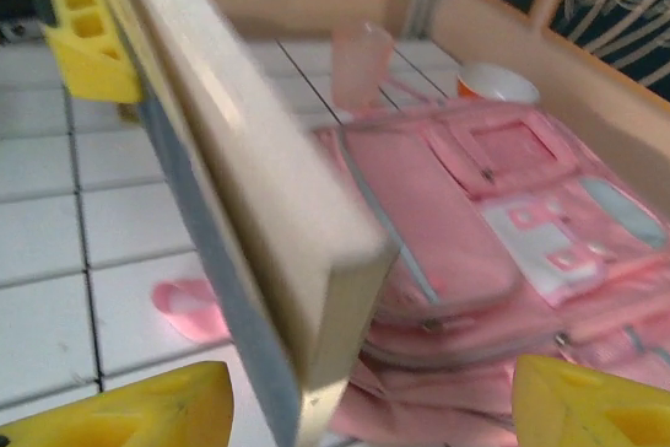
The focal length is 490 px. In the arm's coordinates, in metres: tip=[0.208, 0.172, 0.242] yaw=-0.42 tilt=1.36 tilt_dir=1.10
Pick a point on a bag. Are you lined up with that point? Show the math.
Bag: at (533, 254)
Spot straight below the gripper: (369, 384)
Gap right in the image: about 0.186 m
Gap up in the image: about 0.243 m
Image right, in the arm's axes = (cos(yaw), sin(yaw)) = (cos(-0.42), sin(-0.42)) = (0.913, -0.408)
Image up, in the arm's axes = (-sin(yaw), cos(yaw)) = (0.408, 0.913)
Move = gap right * image right + gap up * image up = 0.186 * (0.913, -0.408) + 0.243 * (0.408, 0.913) = (0.269, 0.146) m
Goal = tip + move = (0.208, 0.172) + (0.269, 0.146) = (0.477, 0.318) m
Length of the move = sqrt(0.269^2 + 0.146^2) = 0.306 m
Lined up (within 0.02 m)? 0.306 >= 0.02, so no
